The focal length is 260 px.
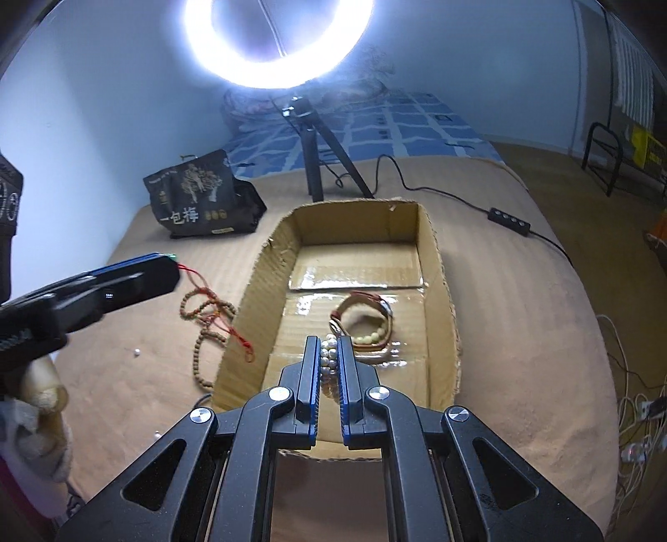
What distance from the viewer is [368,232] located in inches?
12.68

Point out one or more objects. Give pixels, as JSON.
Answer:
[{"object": "pearl bead string", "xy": [328, 355]}]

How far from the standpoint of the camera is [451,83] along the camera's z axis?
1.058 metres

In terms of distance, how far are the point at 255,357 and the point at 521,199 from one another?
485 millimetres

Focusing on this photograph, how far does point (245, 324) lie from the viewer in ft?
0.736

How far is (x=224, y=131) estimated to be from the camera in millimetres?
994

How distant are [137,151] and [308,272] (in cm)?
74.3

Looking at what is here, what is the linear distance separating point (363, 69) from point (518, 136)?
3.988 feet

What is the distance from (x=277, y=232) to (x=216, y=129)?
0.989m

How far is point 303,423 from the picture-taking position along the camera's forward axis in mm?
70

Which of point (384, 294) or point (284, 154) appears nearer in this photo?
point (384, 294)

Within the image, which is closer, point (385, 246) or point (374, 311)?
point (374, 311)

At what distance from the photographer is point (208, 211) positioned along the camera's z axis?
398 mm

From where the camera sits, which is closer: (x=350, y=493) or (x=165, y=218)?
(x=350, y=493)

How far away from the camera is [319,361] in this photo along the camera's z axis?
102 millimetres

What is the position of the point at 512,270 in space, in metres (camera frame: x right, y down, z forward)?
(0.226, -0.008, 0.258)

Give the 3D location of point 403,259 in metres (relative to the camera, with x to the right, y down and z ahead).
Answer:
(0.090, -0.021, 0.299)

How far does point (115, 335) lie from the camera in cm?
32.2
